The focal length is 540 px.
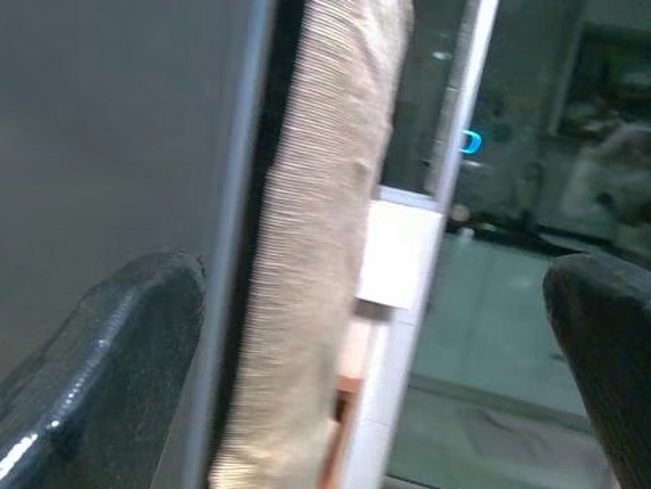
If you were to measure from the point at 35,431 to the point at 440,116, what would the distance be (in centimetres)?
109.2

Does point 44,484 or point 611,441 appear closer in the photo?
point 44,484

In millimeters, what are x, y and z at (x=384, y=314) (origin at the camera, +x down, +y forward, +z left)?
(101, 776, -86)

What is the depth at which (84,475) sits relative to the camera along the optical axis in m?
0.063

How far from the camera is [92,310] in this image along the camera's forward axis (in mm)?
72

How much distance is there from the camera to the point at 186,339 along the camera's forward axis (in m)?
0.097

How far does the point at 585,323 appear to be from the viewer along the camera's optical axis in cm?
8.3

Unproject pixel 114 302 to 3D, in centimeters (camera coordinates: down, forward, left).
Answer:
(0.8, 7.3, 2.8)

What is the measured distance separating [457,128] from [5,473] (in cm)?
108.6

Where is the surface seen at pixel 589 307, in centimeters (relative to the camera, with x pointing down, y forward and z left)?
(1.0, 8.2, -4.1)

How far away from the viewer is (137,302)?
73 mm

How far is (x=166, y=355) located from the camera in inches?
3.39

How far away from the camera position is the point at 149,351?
7.7 centimetres

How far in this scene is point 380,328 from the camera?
780 mm

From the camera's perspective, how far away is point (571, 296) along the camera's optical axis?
0.290ft
